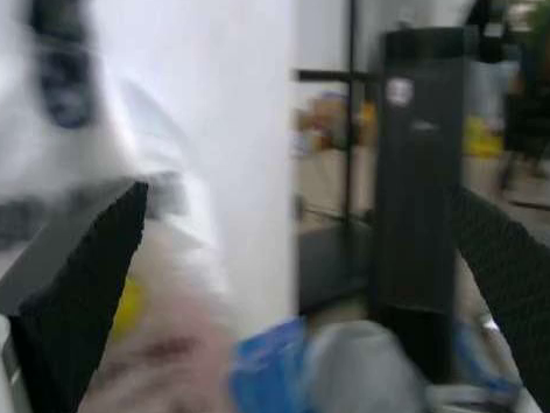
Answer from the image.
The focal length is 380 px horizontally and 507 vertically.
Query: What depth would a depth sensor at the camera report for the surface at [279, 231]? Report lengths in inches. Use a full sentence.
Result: The camera is separated from the surface at [279, 231] by 30.8in.
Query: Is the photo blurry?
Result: Yes, it is blurry.
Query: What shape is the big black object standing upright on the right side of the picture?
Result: It is a tall, upright rectangle.
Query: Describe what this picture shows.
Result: A blurry indoor view shows white plastic on the left, a pale vertical surface in the middle, a tall black post on the right, and blue and grey items at the bottom, with dark gripper fingers at both sides.
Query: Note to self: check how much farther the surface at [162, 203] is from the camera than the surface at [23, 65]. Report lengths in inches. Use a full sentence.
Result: The depth of the surface at [162, 203] exceeds that of the surface at [23, 65] by 3.1in.
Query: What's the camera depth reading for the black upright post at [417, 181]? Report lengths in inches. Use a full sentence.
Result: From the look of it, the black upright post at [417, 181] is 33.2in from the camera.
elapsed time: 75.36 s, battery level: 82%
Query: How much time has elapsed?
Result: The elapsed time is 75.36 s.
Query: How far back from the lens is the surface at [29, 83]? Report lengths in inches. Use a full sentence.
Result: The depth of the surface at [29, 83] is 13.3in.
